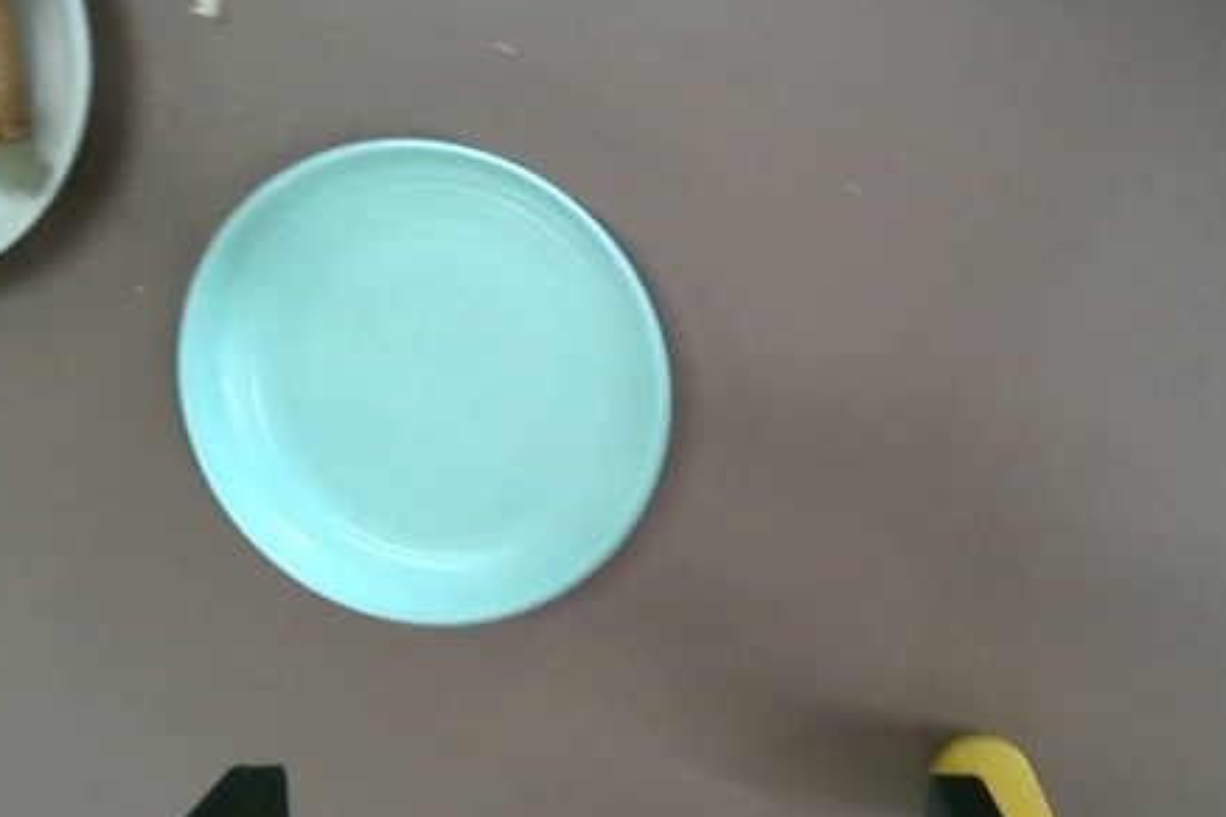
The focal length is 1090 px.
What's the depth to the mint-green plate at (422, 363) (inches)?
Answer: That's 17.8 inches.
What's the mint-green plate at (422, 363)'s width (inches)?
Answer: 7.8 inches, roughly.
